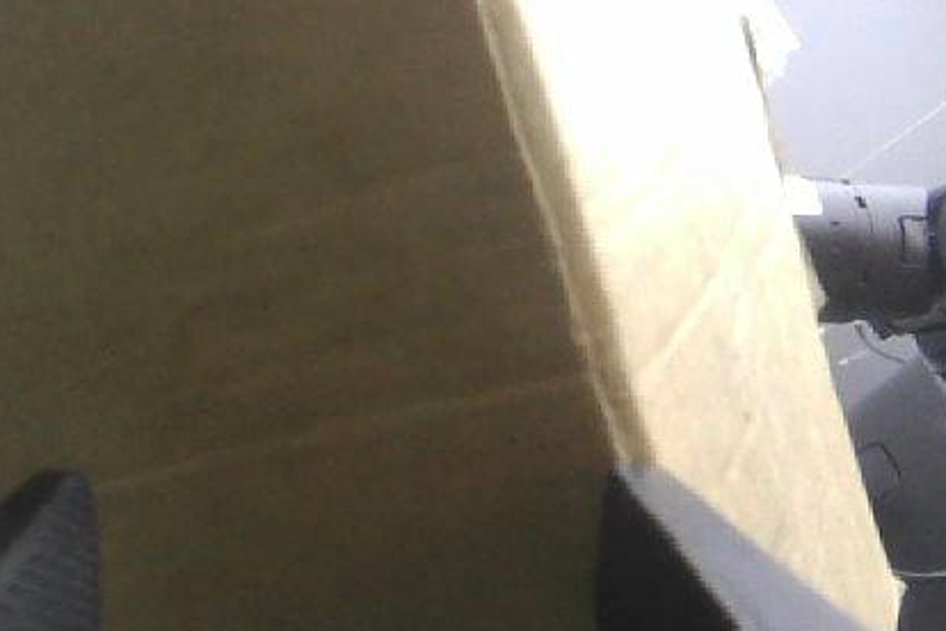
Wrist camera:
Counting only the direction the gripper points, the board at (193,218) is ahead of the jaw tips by 1.8 centimetres.
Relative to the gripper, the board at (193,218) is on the left.
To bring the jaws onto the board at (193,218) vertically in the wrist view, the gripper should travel 3.1 centimetres up.
